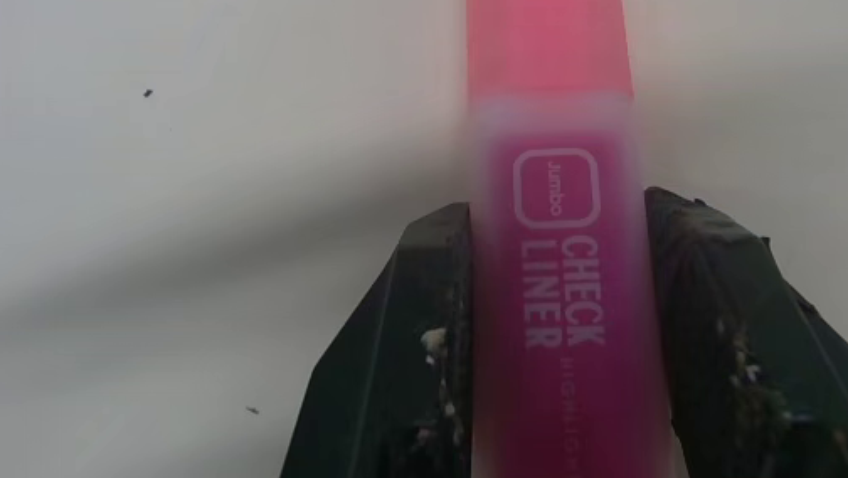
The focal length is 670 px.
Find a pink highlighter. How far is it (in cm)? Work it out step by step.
Pixel: (571, 394)
Edge pixels: (477, 242), (645, 238)
Span in pixels = sqrt((645 - 477)**2 + (242 - 238)**2) = 168 px
Real span ~ 2.1 cm
Distance = focal length * real span / span in pixels = 670 * 2.1 / 168 = 8.4 cm
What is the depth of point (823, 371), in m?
0.060
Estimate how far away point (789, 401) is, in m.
0.058
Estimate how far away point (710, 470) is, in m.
0.070
